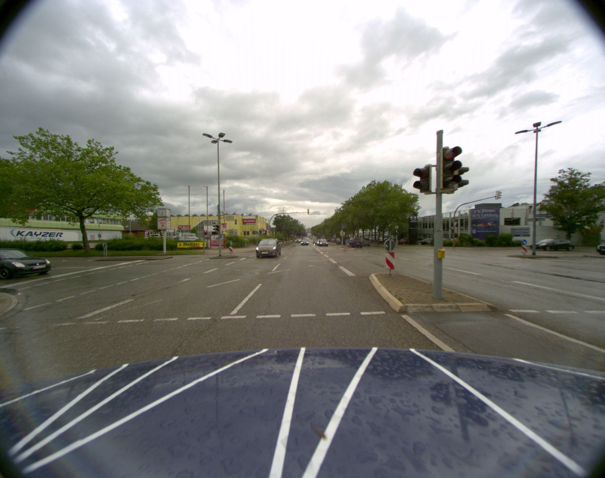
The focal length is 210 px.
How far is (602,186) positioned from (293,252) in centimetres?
4266

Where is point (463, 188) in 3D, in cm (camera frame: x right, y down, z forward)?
(317, -105, 422)

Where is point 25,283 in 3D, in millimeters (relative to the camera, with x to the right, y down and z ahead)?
(-13237, 2015, 10105)

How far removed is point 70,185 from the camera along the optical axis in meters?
19.2

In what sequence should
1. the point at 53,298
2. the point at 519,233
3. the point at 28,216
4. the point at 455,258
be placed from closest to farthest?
the point at 53,298, the point at 455,258, the point at 28,216, the point at 519,233

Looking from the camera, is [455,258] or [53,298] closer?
[53,298]

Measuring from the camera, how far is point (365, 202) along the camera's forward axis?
141 feet

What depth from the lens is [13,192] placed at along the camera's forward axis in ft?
58.8

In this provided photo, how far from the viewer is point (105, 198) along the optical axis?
21.0m

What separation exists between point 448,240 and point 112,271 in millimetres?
39573

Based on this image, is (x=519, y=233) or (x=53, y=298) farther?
(x=519, y=233)

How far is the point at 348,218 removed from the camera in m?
48.6

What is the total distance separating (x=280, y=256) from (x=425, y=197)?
16.4 m

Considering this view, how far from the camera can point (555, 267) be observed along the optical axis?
36.7ft

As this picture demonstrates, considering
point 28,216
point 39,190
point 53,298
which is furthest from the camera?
point 28,216

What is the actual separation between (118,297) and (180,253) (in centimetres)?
2063

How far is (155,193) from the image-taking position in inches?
991

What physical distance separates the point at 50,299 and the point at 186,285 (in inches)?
168

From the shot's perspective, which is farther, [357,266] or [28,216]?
[28,216]

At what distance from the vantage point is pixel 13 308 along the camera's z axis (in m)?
6.35

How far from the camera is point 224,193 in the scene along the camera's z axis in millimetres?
32490

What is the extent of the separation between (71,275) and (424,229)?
5911 centimetres

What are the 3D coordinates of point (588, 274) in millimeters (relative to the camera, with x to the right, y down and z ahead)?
(11983, 1405, 8946)
